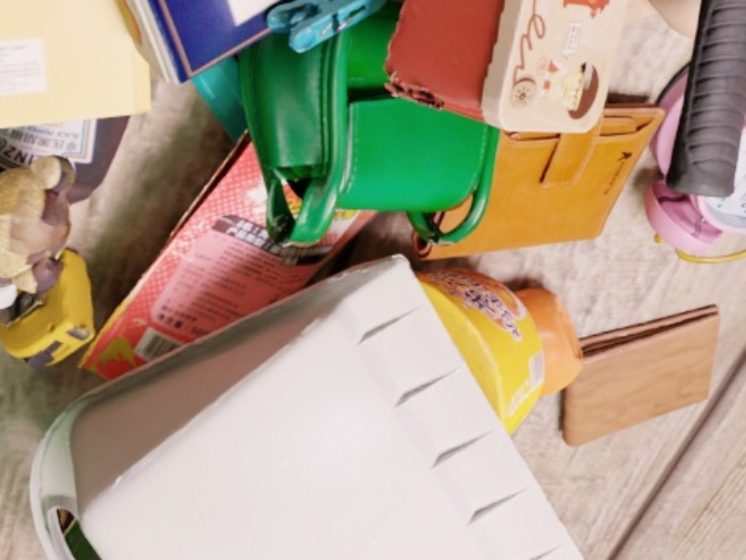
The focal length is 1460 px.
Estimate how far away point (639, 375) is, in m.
1.00
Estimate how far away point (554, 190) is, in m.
0.80
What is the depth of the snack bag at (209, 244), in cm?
79.0
